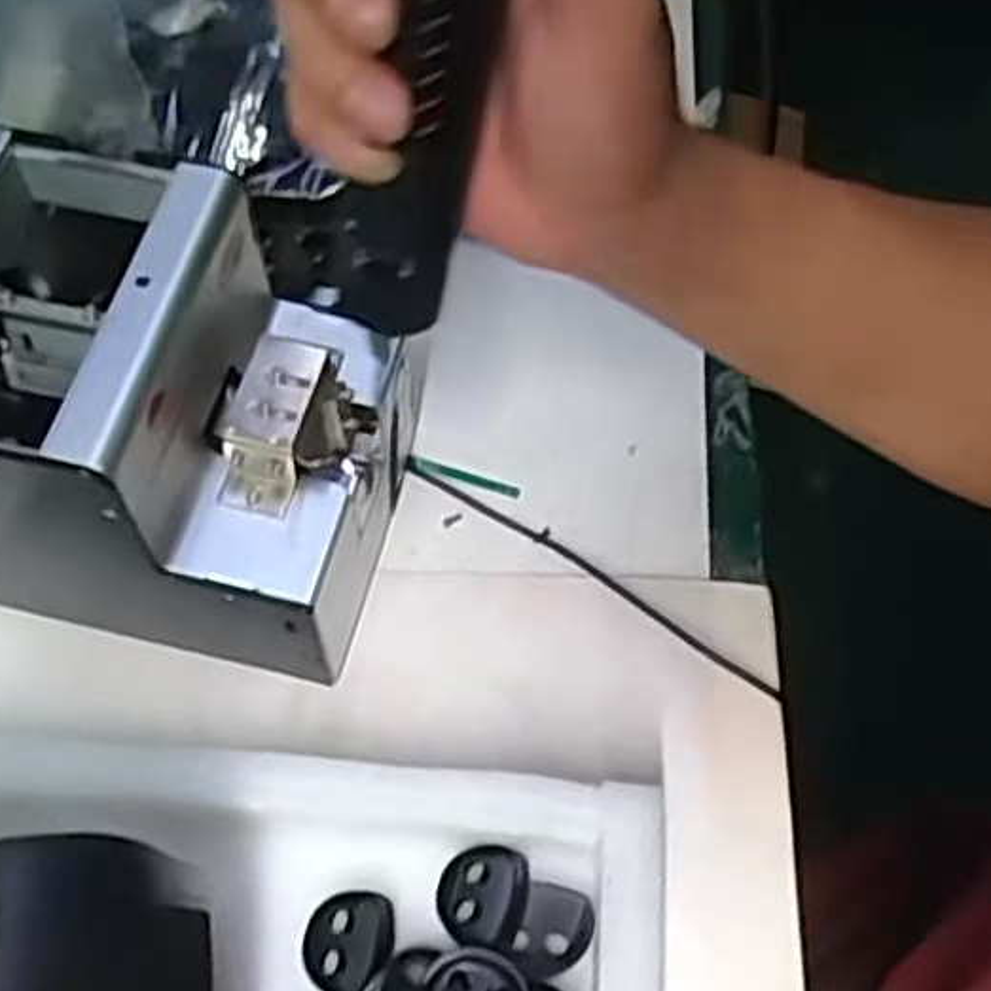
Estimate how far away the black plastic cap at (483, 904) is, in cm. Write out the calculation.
Endpoints: (486, 843), (486, 950)
True size ~ 3.7 cm
Size in pixels = 950 - 843 = 107 px
Focal length ~ 1130 px
Depth = focal length * true size / size in pixels = 1130 * 3.7 / 107 = 39.1 cm
